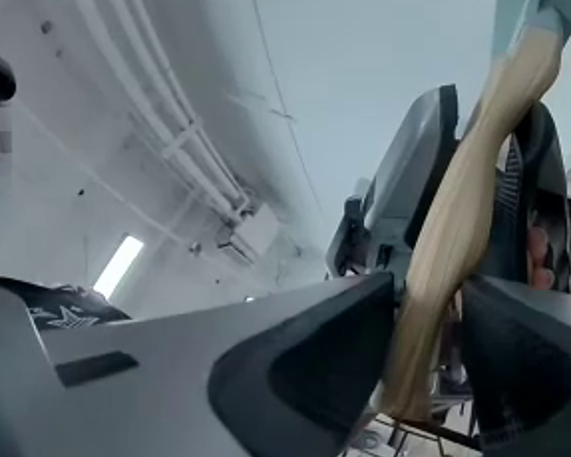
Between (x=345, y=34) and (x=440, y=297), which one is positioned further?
(x=345, y=34)

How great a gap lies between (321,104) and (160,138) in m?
1.362

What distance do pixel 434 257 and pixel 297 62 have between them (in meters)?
1.723

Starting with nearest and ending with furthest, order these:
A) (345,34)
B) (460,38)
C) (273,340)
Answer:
(273,340) < (460,38) < (345,34)

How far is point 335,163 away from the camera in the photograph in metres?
2.313

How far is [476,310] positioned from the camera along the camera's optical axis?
0.090 metres

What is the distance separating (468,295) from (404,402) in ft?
0.178

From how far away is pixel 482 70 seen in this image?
0.903m

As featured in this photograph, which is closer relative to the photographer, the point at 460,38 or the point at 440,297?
the point at 440,297

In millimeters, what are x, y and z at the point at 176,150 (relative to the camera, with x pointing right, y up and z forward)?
(-911, 586, 2575)

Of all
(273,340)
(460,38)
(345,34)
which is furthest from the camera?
(345,34)

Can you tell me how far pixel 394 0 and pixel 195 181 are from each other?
2.430 m

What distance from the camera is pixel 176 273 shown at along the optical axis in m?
3.583

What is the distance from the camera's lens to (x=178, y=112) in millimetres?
2341

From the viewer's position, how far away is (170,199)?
10.320 ft

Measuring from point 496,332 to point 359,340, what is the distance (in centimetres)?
4.5

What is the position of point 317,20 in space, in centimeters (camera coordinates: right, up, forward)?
(7.6, 94.6, 122.1)

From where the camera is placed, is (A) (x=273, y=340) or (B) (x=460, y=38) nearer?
(A) (x=273, y=340)

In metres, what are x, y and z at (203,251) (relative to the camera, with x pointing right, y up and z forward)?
(-0.927, -0.271, 3.800)

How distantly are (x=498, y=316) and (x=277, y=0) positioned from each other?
1.619 metres

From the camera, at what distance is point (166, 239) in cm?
331.0

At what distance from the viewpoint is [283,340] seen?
0.082 meters

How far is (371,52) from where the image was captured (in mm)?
1193
